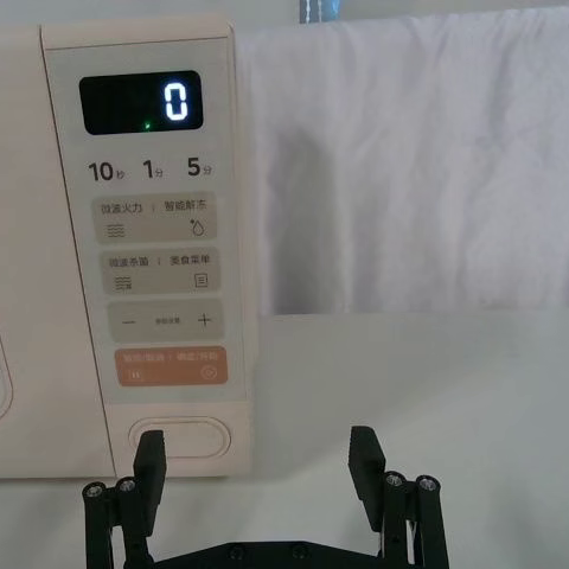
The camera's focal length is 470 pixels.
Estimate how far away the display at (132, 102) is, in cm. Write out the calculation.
Real size ≈ 5.1 cm
Opposite edges: (82, 106), (200, 99)
Apparent size = √((200 - 82)² + (106 - 99)²) = 118 px
Distance = focal length × real size / apparent size = 470 × 5.1 / 118 = 20.3 cm
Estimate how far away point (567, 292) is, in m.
0.58
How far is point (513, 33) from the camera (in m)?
0.48
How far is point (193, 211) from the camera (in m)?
0.22
